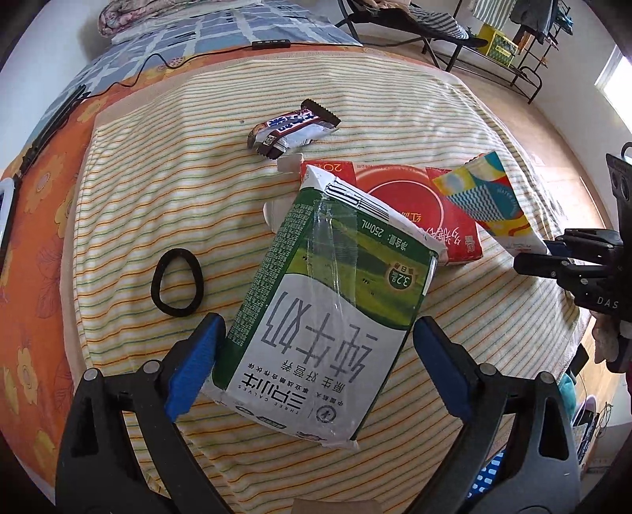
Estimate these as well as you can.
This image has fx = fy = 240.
real distance point (226, 293) to point (271, 50) = 409 mm
point (226, 293) camera distance = 137 mm
point (130, 214) distance from lens = 147 mm
point (190, 67) distance to camera = 268 mm
point (336, 86) distance to camera = 234 mm
farther of point (500, 325) and point (154, 272) = Point (500, 325)
point (271, 50) distance to camera = 310 mm
